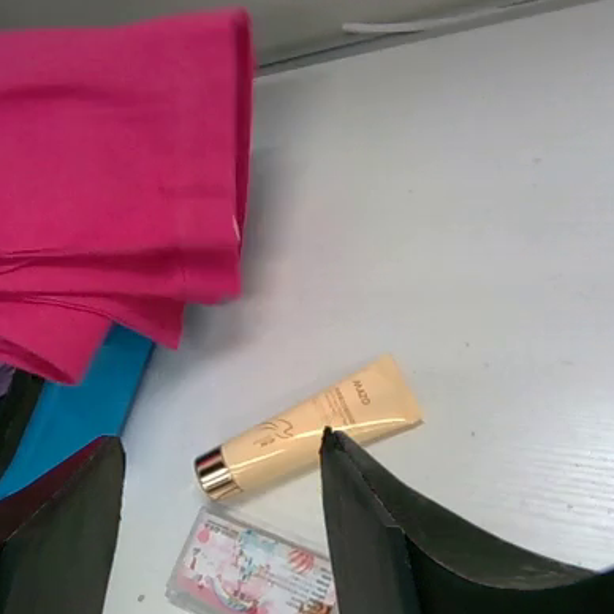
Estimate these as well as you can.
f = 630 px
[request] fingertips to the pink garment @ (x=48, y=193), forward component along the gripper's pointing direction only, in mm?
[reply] Estimated 275 mm.
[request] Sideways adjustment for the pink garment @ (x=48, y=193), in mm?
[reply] Roughly 124 mm to the left.
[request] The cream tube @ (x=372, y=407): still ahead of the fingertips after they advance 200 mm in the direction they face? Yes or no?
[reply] No
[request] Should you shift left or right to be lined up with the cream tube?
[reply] Right for the cream tube.
